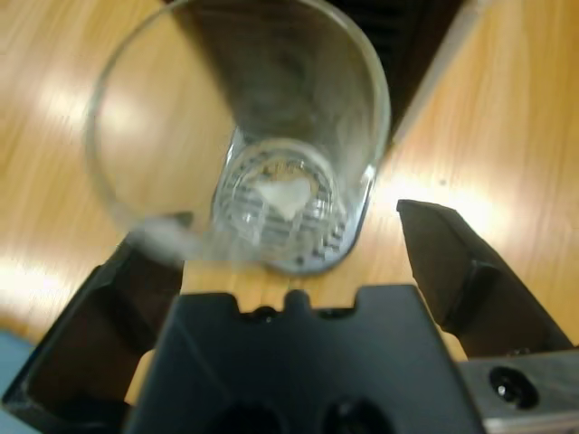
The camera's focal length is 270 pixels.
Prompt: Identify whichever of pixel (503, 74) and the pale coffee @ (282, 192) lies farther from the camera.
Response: Pixel (503, 74).

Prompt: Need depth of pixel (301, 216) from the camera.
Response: 5.5 in.

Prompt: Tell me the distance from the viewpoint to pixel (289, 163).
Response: 5.6 in.

